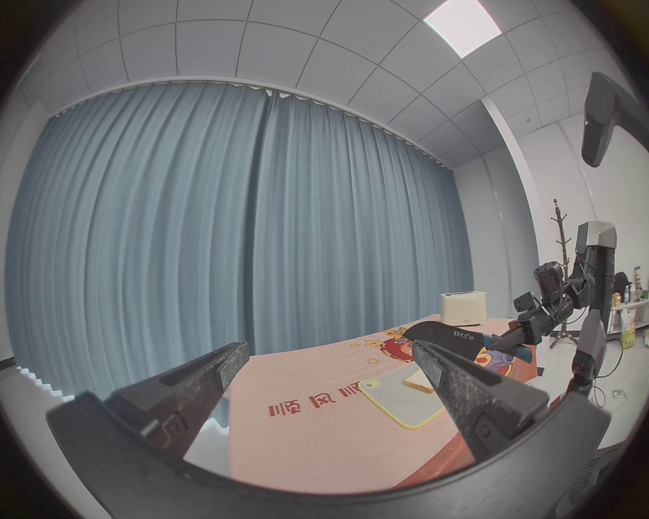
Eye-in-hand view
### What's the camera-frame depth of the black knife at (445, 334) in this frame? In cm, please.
29.3 cm

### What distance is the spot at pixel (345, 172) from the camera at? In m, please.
1.502 m

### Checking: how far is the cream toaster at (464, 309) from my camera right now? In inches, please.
27.1 in

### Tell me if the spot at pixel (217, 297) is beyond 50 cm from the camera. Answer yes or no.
yes

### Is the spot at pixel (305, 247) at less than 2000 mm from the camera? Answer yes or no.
yes

